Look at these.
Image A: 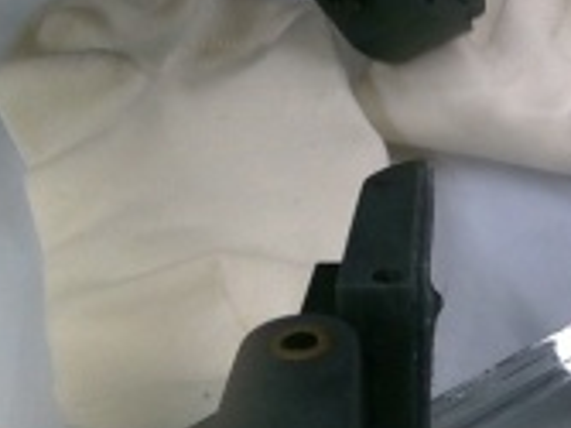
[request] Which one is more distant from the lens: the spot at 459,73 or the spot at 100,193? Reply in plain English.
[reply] Seen from the camera, of the spot at 459,73 and the spot at 100,193 the further one is the spot at 100,193.
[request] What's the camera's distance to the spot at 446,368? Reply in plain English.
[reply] The spot at 446,368 lies at roughly 13.4 cm from the camera.
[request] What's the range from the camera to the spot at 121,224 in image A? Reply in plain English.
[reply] The range from the camera to the spot at 121,224 in image A is 16.4 cm.
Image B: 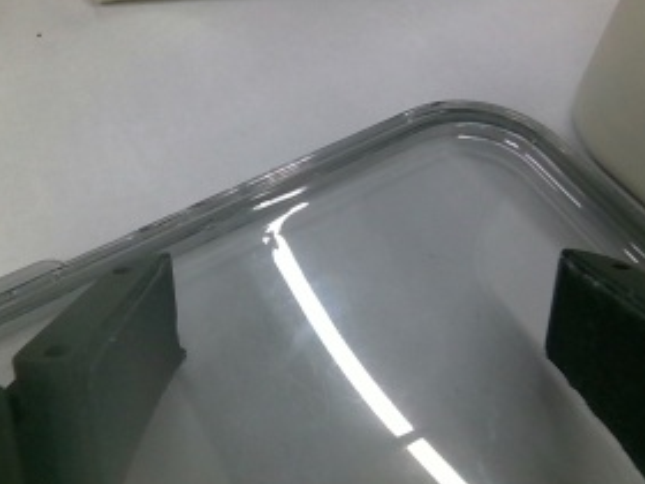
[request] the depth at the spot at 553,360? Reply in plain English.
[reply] The depth of the spot at 553,360 is 9.2 cm.
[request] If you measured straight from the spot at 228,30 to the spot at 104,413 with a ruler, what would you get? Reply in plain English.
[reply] Straight-line distance, the spot at 228,30 to the spot at 104,413: 13.6 cm.
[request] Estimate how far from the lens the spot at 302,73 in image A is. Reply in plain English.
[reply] Relative to the camera, the spot at 302,73 in image A sits at a depth of 16.5 cm.
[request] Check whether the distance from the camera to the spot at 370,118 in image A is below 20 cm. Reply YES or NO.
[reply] YES
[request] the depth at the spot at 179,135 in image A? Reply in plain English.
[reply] The spot at 179,135 in image A appears at a camera distance of 17.1 cm.
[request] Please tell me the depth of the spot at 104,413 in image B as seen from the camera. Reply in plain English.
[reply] In camera coordinates, the spot at 104,413 in image B has a depth of 5.9 cm.
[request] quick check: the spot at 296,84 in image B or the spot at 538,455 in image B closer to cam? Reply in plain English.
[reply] The spot at 296,84 in image B and the spot at 538,455 in image B differ in depth, and the closer of them is the spot at 538,455 in image B.
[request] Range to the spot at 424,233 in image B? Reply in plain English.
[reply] The estimated depth of the spot at 424,233 in image B from the camera is 12.1 cm.
